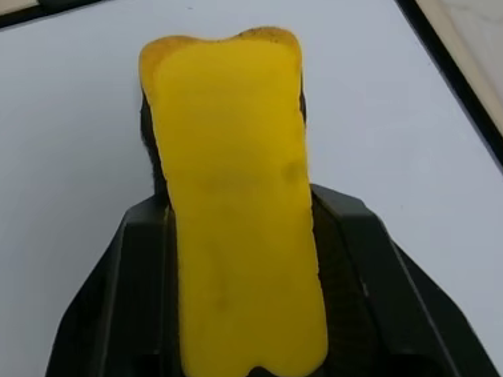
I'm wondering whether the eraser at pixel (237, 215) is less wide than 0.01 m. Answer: No.
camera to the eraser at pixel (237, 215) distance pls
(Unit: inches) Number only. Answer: 3.5
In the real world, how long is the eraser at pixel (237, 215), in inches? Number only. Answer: 2.4
